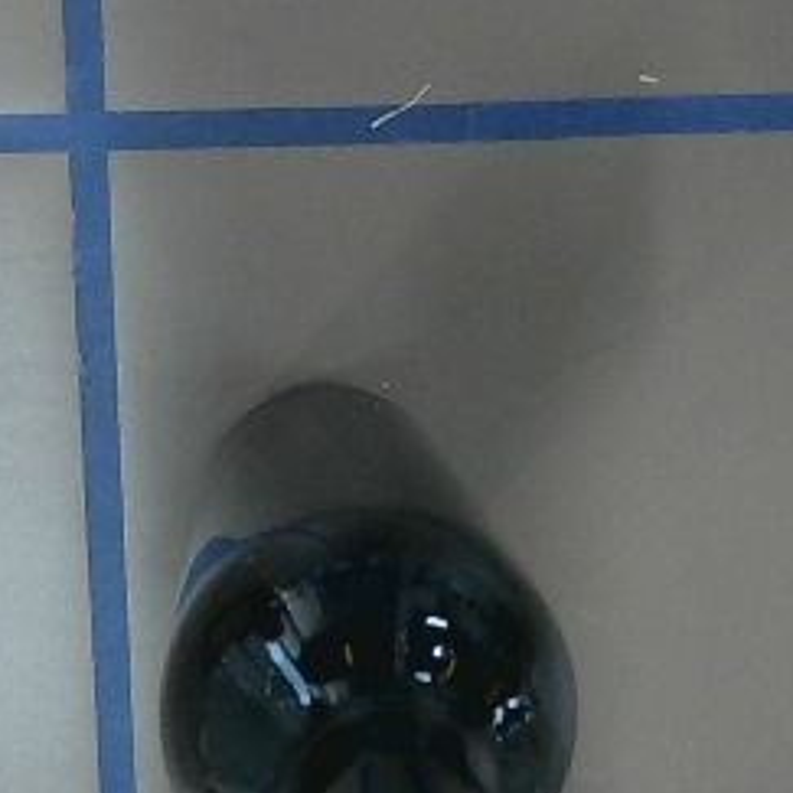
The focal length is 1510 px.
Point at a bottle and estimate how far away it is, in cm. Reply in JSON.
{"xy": [367, 703], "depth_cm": 23.1}
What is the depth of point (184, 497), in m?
0.405
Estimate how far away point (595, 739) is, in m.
0.424
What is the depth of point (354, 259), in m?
0.396
